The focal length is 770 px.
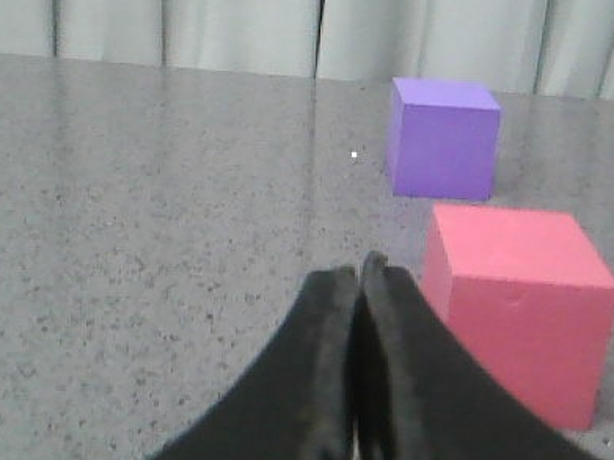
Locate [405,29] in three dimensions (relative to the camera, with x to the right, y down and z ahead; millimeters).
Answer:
(94, -192, 719)

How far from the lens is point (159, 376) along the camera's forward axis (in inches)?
12.11

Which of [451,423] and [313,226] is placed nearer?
[451,423]

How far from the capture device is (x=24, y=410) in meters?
0.29

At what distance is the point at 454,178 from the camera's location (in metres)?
0.47

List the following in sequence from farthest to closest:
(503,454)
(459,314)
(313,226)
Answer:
(313,226) → (459,314) → (503,454)

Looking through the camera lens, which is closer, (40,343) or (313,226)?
(40,343)

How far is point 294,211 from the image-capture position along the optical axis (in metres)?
0.45

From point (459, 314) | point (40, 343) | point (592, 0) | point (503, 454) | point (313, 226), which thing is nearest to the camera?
point (503, 454)

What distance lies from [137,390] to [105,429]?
2.2 centimetres

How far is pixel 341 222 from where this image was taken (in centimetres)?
44.1

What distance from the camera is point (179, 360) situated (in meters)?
0.32

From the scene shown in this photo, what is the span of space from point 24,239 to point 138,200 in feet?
0.23

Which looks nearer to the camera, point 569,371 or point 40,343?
point 569,371

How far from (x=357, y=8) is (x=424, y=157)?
0.907 feet

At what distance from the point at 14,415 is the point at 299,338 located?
0.22m

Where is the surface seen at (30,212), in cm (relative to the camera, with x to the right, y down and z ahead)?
(-14.8, -1.0, 42.8)

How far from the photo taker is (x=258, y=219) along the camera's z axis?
0.44 metres

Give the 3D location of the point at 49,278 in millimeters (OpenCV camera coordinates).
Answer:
(-118, 21, 368)

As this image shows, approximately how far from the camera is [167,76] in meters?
0.70

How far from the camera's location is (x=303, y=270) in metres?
0.39

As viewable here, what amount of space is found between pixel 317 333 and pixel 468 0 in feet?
2.11

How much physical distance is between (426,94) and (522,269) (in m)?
0.22
